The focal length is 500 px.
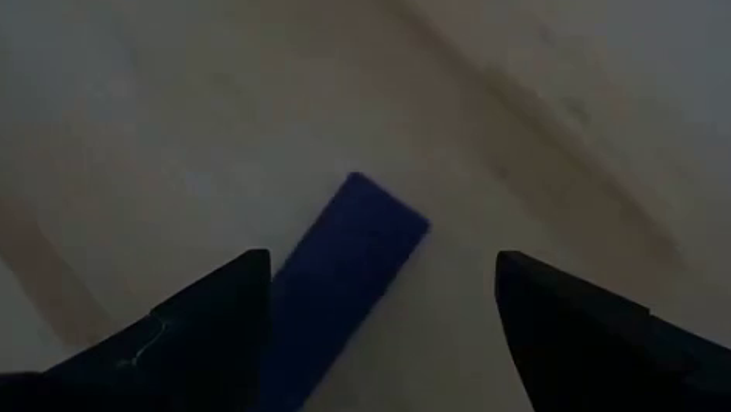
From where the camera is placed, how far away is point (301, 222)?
0.457ft

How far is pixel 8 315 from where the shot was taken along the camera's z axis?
13.7 centimetres

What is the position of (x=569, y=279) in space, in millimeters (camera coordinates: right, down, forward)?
(36, 13, 91)

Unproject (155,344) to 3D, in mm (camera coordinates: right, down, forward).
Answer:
(-26, 17, 63)

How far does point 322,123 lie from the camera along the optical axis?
143mm

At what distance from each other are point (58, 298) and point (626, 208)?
15.8 centimetres

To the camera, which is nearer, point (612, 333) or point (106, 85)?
point (612, 333)

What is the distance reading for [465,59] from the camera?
145mm

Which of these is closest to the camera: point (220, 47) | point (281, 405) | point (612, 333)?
point (612, 333)

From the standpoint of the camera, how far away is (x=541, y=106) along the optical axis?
14.3cm

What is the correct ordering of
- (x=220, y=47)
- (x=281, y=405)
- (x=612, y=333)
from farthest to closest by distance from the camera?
(x=220, y=47) > (x=281, y=405) > (x=612, y=333)

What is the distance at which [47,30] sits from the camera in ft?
0.488

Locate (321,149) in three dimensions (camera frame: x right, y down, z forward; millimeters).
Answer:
(-13, -16, 142)

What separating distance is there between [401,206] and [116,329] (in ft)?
0.279

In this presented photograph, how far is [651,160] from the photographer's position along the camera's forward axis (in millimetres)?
140

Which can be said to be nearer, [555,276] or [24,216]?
[555,276]

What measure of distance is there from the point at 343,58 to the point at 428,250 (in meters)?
0.060

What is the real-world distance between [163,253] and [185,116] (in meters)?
0.040

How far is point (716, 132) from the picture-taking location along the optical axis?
5.55 inches

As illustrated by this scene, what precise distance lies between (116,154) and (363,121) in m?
0.073

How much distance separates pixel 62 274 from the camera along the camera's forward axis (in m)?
0.138

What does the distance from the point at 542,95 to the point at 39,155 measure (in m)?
0.148
